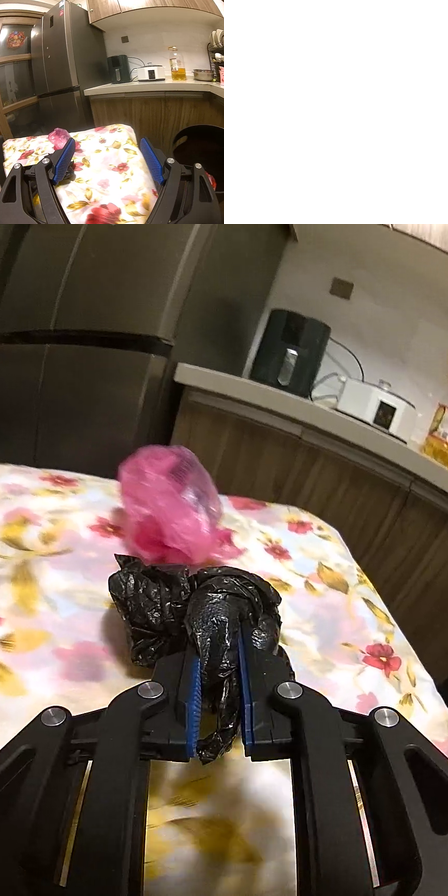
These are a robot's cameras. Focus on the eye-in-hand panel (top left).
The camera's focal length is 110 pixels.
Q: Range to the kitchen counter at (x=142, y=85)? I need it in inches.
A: In this image, the depth of the kitchen counter at (x=142, y=85) is roughly 26.7 in.
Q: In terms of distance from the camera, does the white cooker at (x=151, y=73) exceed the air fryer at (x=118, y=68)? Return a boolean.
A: false
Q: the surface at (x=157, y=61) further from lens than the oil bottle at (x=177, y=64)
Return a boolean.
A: true
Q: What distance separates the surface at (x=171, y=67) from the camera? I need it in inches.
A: Along the camera's viewing axis, the surface at (x=171, y=67) is 33.3 in out.
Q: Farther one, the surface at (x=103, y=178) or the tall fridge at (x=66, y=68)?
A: Out of the surface at (x=103, y=178) and the tall fridge at (x=66, y=68), the one further from the camera is the tall fridge at (x=66, y=68).
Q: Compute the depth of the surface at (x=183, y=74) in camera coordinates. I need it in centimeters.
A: Measured from the camera, the surface at (x=183, y=74) is 79.3 cm away.
